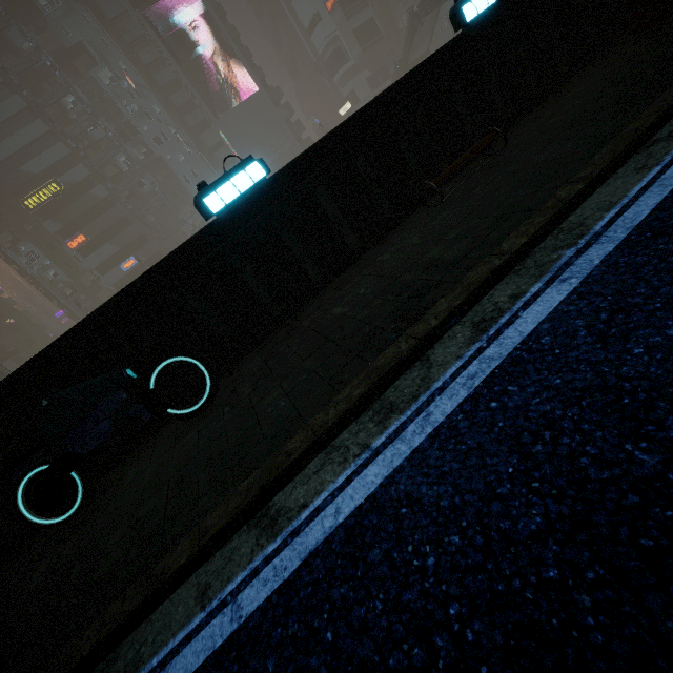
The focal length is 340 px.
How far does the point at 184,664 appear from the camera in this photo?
1974 mm

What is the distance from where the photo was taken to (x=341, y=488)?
7.50 ft

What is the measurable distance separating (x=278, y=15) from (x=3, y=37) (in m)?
47.1

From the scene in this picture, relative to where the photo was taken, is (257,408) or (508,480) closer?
(508,480)

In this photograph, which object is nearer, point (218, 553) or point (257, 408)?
point (218, 553)

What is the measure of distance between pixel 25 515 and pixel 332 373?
460 centimetres

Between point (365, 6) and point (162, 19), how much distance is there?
34.8 meters

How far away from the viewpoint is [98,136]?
46469 millimetres

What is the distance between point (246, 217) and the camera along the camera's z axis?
5477 millimetres

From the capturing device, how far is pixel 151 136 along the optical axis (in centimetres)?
4869

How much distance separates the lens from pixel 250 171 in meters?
5.33

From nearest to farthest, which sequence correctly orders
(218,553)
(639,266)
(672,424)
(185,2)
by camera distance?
(672,424) → (639,266) → (218,553) → (185,2)

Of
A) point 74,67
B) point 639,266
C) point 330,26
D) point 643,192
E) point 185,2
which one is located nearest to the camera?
point 639,266

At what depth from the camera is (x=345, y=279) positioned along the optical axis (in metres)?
5.83

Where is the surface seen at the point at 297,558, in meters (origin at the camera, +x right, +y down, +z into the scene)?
(-0.24, 1.37, 2.07)

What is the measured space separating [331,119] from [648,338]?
89.9 metres

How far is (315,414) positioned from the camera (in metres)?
3.15

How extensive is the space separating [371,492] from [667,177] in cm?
345

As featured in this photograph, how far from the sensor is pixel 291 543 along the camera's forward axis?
2.18 metres

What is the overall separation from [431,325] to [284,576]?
2.23 m

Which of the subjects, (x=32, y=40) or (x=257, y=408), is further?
(x=32, y=40)

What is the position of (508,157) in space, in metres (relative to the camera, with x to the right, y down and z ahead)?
(2.88, -3.01, 5.64)

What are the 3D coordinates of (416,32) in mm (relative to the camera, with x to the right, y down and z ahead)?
(11228, -42492, 46969)
